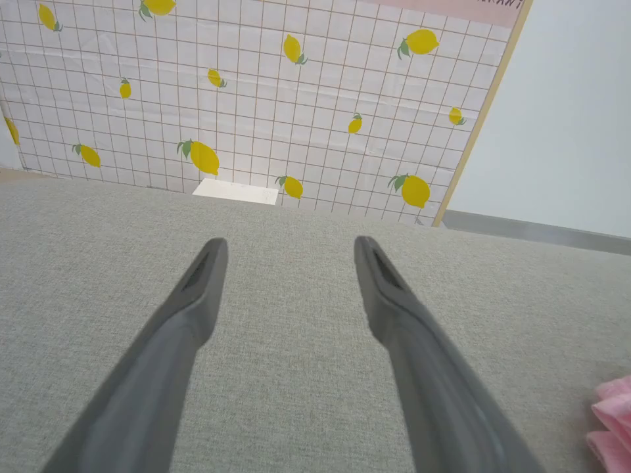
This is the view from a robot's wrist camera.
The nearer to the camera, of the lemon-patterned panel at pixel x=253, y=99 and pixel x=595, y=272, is pixel x=595, y=272.
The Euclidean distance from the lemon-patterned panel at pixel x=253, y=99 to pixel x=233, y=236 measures 513 millimetres.
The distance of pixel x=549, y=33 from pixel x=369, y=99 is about 484 millimetres.
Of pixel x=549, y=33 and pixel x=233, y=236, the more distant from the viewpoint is pixel x=549, y=33.
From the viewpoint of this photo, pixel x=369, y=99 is 717 millimetres away.
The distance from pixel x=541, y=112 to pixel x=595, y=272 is 691 millimetres.
